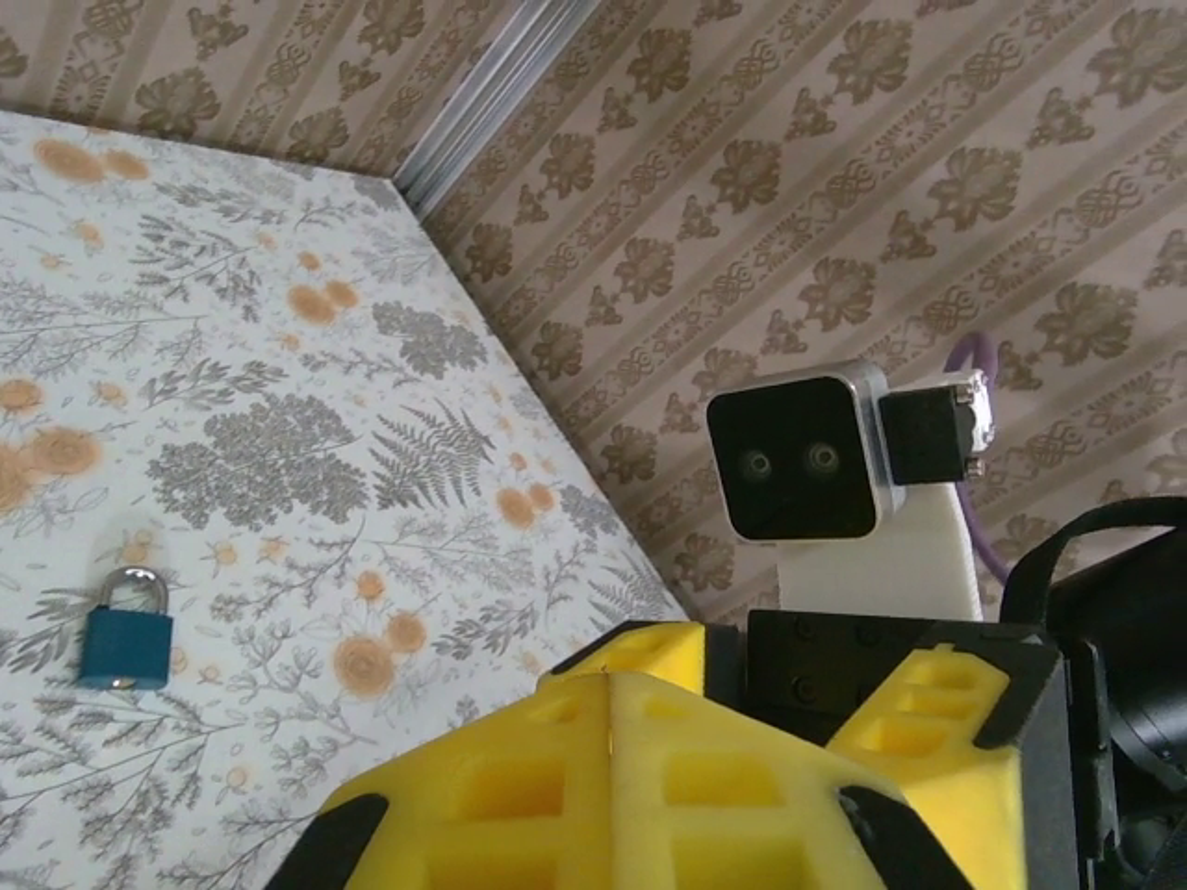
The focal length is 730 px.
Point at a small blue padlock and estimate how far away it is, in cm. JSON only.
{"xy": [125, 644], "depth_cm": 34.2}
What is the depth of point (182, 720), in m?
0.353
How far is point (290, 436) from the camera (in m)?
0.500
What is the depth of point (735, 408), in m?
0.188
